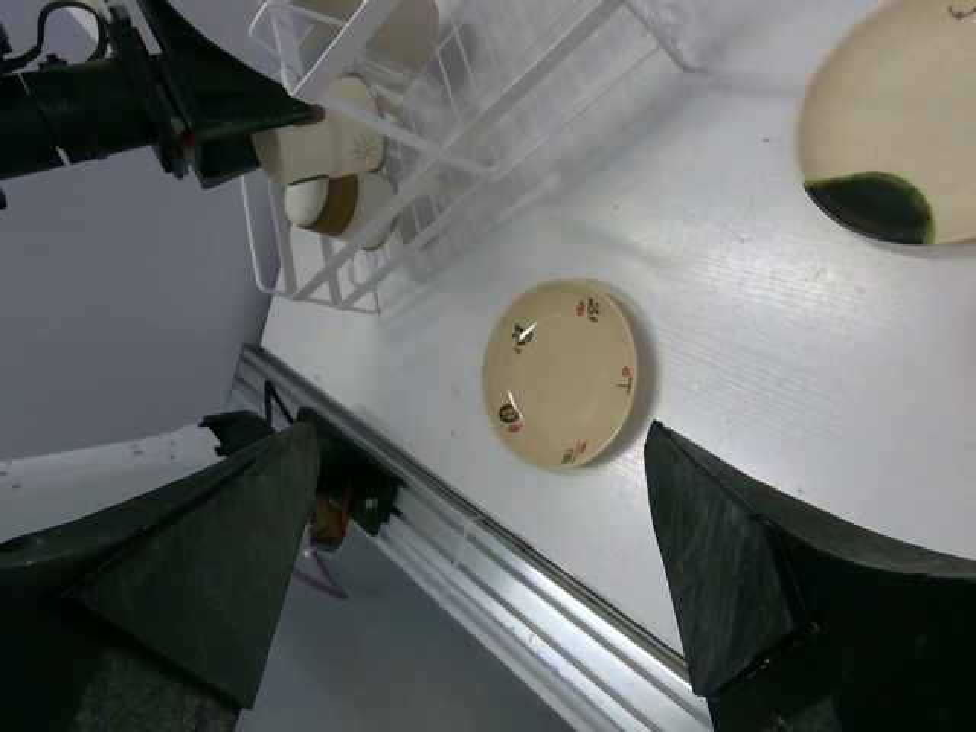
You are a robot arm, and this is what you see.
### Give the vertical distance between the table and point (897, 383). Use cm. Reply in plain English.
Its height is 0.0 centimeters.

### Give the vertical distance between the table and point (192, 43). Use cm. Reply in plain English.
It's 26.6 centimeters up.

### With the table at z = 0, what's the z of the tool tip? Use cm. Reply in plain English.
The tips are 29.2 centimeters up.

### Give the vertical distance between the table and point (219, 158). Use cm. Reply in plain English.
It's 22.0 centimeters up.

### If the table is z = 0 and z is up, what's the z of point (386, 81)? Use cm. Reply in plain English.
Its height is 8.0 centimeters.

